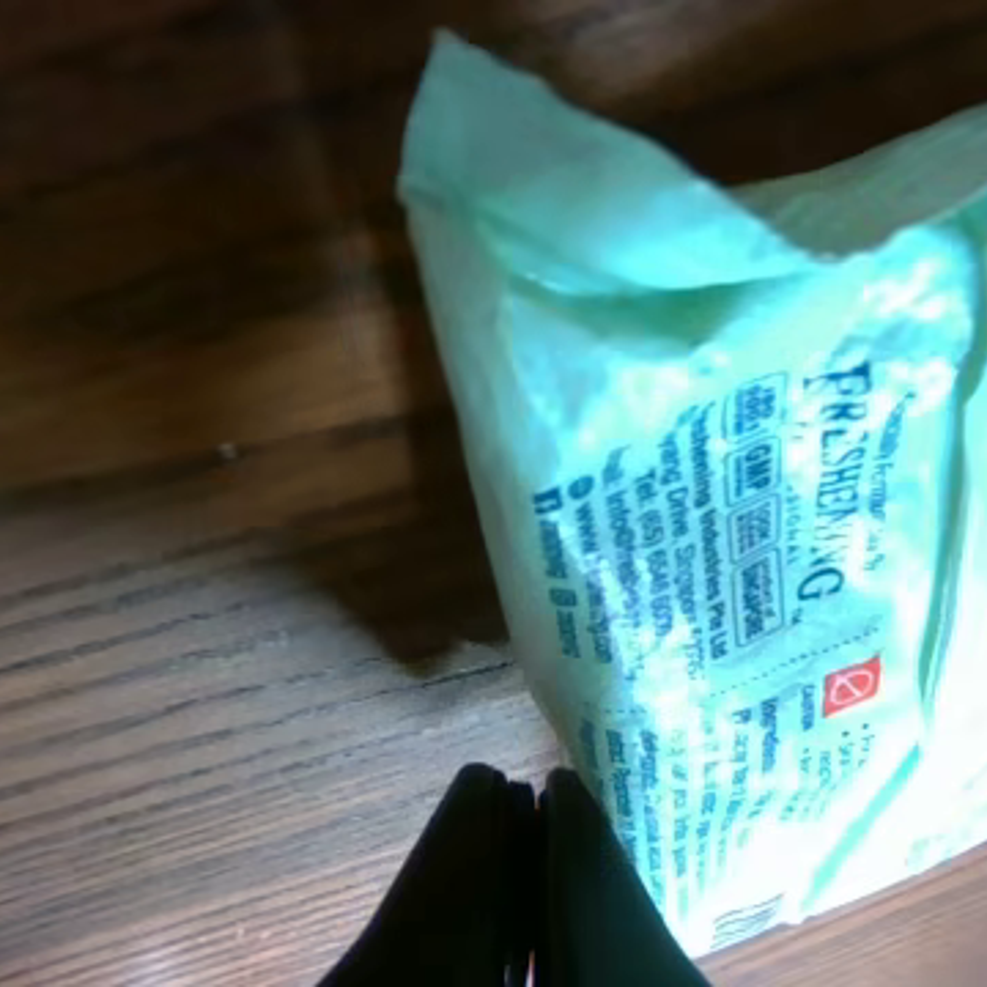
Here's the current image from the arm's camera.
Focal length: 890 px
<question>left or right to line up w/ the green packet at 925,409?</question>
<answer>right</answer>
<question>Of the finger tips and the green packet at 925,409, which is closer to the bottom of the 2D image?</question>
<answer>the finger tips</answer>
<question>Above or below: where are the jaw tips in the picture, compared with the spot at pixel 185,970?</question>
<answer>above</answer>
